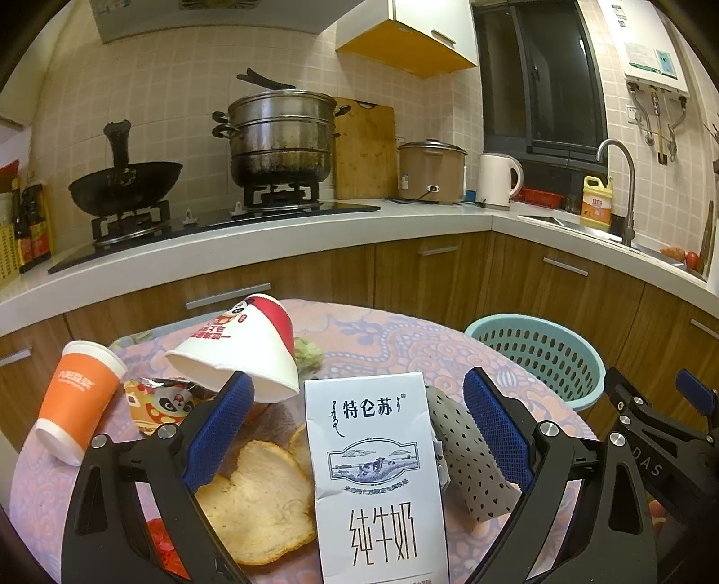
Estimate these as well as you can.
> 24 centimetres: is the milk carton at 375,476 farther than that from the camera? Reply YES or NO.
NO
> 200 centimetres: is the spot at pixel 192,116 farther than that from the camera? Reply YES or NO.
NO
> 200 centimetres: is the spot at pixel 277,181 farther than that from the camera? Reply YES or NO.
NO
> 96 centimetres: is the spot at pixel 307,275 farther than that from the camera? Reply YES or NO.
NO
> 2.8 centimetres: is the spot at pixel 190,444 farther than that from the camera? Reply YES or NO.
YES
